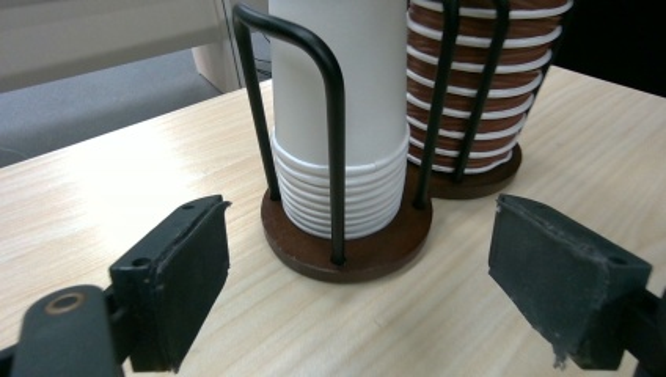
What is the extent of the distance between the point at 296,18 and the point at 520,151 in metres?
0.200

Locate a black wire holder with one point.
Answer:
(336, 187)

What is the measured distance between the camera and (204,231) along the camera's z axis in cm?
8.0

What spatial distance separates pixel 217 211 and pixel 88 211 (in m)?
0.202

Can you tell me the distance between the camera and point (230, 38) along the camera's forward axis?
1439 millimetres

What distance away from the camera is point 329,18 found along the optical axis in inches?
4.87

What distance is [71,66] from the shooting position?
119.8 centimetres

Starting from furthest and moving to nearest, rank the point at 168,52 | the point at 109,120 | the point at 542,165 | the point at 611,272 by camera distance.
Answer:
the point at 109,120
the point at 168,52
the point at 542,165
the point at 611,272

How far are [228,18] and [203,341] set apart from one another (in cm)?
149.0

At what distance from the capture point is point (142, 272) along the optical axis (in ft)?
0.203

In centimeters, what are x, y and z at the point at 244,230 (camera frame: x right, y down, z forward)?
(-5.6, 2.6, 21.7)

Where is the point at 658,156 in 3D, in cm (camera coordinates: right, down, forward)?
(25.1, -2.5, 26.1)

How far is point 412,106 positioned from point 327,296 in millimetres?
131

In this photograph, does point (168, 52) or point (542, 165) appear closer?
point (542, 165)

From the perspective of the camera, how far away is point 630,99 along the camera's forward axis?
0.325 meters

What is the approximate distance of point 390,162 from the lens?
0.553 feet

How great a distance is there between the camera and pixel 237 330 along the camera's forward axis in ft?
0.551

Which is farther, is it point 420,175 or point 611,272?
point 420,175
